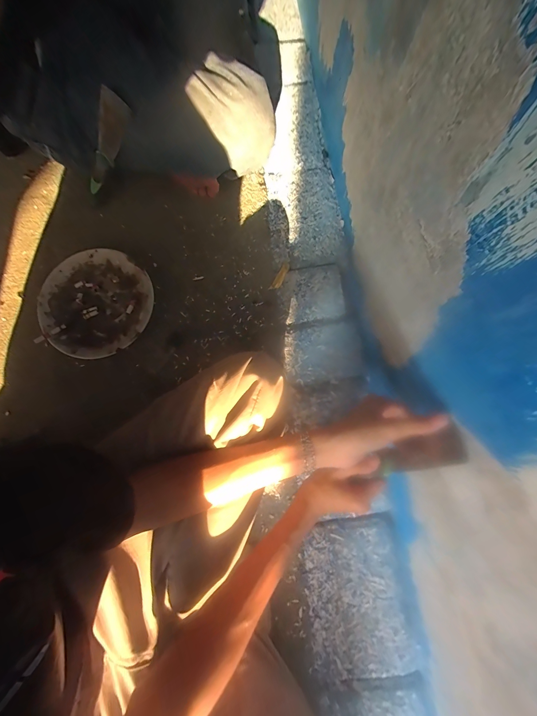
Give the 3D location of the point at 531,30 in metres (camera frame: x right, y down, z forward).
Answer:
(0.166, -0.207, 0.181)

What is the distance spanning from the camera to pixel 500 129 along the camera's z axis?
0.209 metres

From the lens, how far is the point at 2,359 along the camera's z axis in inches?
19.48

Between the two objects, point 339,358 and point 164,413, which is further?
point 339,358

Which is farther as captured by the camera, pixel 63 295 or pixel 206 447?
pixel 63 295

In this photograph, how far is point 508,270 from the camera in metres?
0.216

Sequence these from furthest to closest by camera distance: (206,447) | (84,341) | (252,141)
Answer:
(84,341), (252,141), (206,447)

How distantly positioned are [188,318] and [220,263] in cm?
11.8

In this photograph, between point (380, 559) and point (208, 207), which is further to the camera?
point (208, 207)

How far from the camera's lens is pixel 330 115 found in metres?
0.552

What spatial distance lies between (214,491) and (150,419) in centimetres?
12.1

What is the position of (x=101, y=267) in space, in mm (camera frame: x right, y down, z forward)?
(-296, -161, 506)

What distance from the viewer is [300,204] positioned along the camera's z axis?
546mm

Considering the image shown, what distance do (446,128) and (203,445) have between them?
1.305 feet

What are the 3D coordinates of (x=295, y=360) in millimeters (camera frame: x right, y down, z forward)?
(46, 4, 491)

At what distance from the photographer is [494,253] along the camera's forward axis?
0.738ft

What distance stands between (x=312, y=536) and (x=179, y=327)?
404 millimetres

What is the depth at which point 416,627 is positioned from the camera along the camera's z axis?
41.3 cm

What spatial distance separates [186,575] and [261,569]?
0.095 metres

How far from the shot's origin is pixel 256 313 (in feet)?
1.652

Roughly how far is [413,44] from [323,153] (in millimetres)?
293

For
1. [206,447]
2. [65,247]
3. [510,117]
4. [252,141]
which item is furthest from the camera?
[65,247]

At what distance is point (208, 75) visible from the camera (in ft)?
1.297
